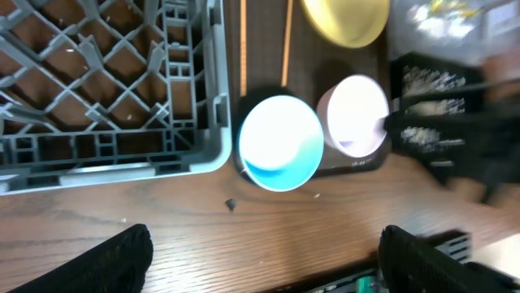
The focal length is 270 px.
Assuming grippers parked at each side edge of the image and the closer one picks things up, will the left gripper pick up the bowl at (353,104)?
no
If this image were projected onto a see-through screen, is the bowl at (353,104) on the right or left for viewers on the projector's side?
right
